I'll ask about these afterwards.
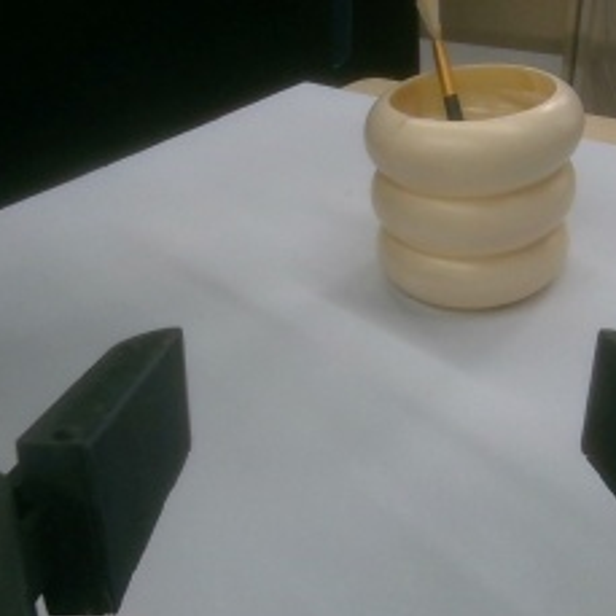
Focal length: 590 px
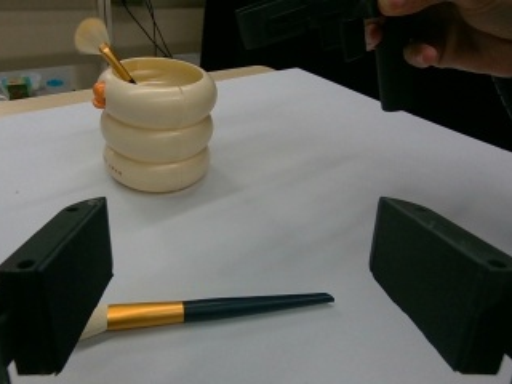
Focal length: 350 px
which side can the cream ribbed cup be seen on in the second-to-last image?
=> Right.
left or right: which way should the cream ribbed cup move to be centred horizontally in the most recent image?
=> Right.
